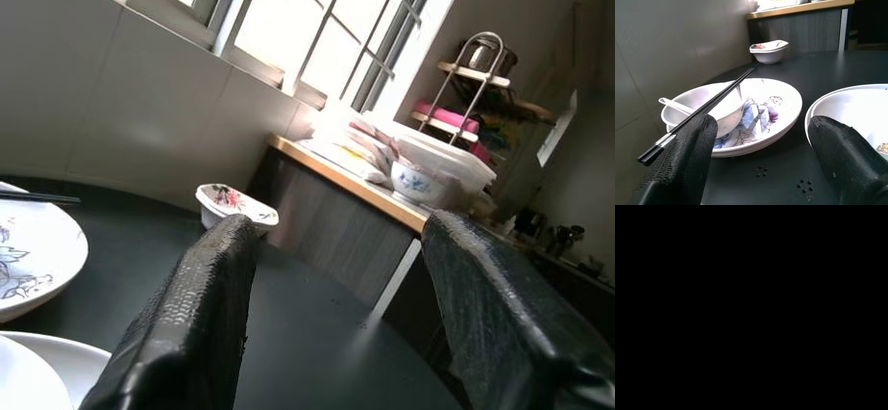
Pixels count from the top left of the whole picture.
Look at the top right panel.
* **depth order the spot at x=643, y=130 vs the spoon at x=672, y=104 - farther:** spot at x=643, y=130
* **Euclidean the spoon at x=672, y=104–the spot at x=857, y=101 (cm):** 26.3
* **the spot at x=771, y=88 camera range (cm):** 35.8
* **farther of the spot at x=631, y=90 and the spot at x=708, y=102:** spot at x=631, y=90
